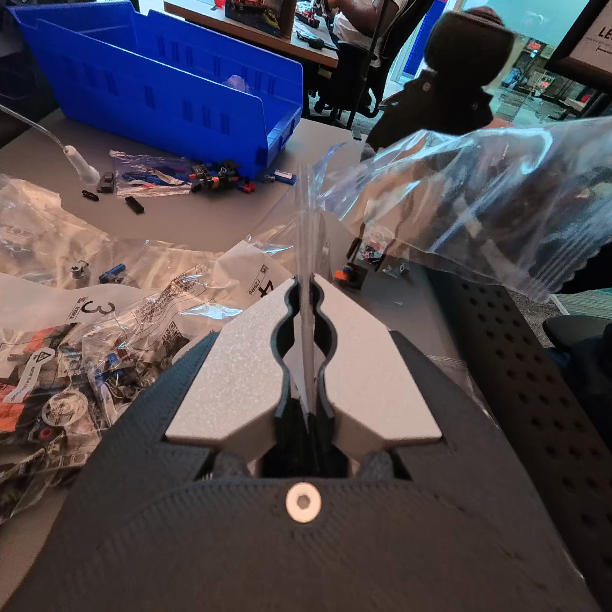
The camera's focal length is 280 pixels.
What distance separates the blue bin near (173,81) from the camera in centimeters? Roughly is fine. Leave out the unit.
31

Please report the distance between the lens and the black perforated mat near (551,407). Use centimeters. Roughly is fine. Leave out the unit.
25

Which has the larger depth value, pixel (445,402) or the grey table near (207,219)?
grey table near (207,219)

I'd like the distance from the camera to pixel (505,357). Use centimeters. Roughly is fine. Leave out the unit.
27

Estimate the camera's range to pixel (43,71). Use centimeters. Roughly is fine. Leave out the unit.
34

